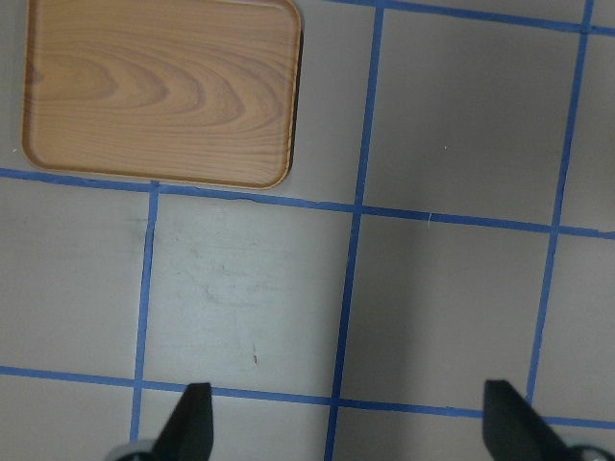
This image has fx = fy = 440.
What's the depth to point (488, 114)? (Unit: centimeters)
52.5
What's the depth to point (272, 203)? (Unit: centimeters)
52.6
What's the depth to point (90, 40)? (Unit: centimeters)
50.5
